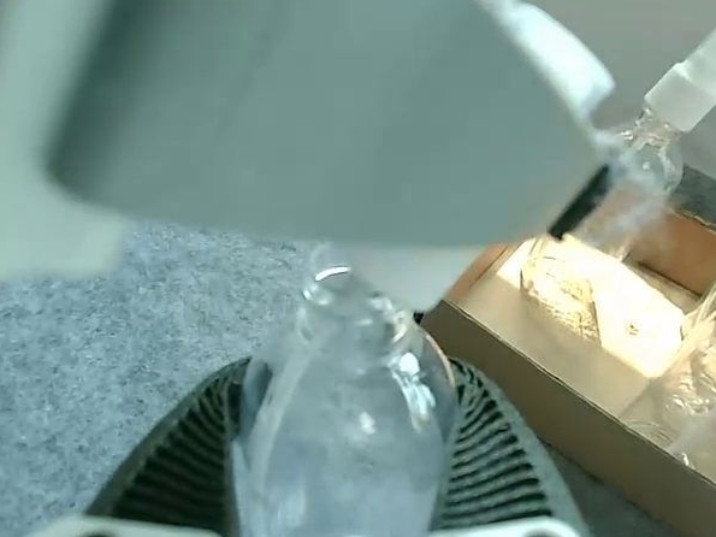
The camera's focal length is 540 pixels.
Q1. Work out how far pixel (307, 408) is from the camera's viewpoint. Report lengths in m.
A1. 0.099 metres

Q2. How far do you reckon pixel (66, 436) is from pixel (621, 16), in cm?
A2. 42.5 centimetres

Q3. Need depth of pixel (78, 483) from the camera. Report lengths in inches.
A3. 7.5 inches

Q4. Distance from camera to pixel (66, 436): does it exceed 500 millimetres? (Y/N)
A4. N

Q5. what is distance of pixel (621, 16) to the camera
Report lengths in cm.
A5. 38.6 centimetres

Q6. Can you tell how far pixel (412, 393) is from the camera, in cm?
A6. 9.9 centimetres

